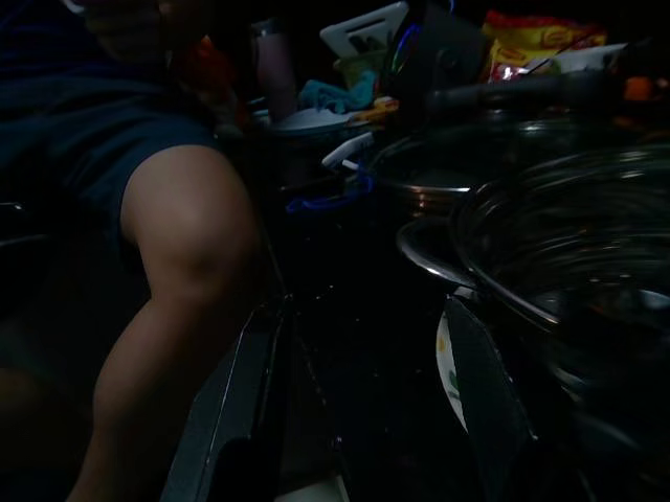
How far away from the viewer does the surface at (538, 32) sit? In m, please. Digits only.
0.57

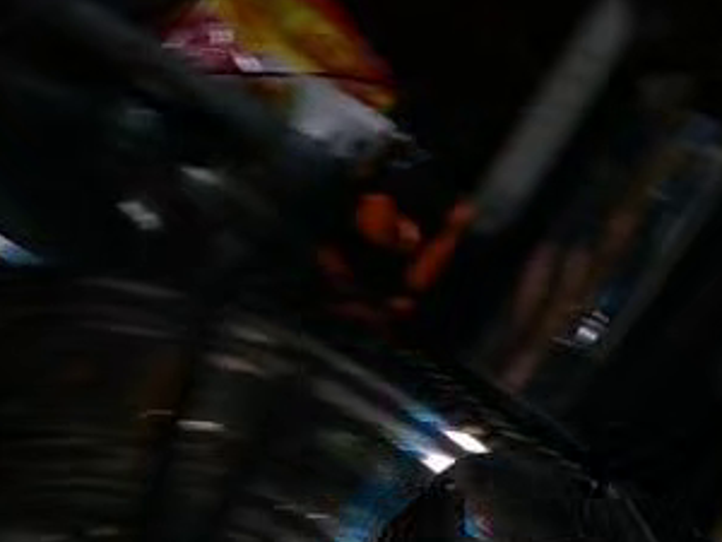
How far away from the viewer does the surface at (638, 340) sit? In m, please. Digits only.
0.37

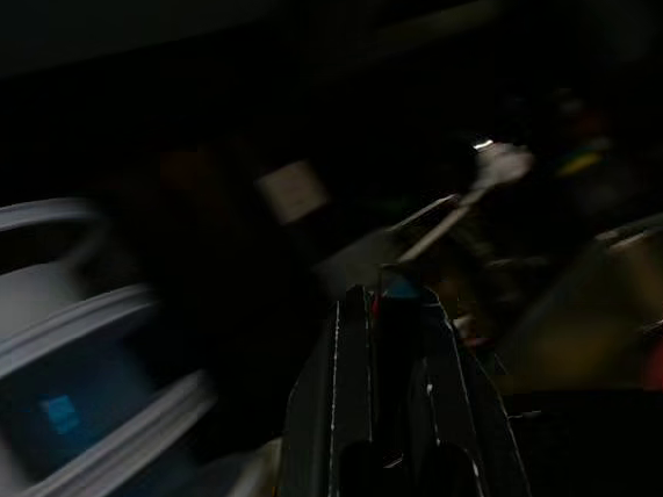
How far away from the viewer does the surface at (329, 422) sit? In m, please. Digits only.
0.07

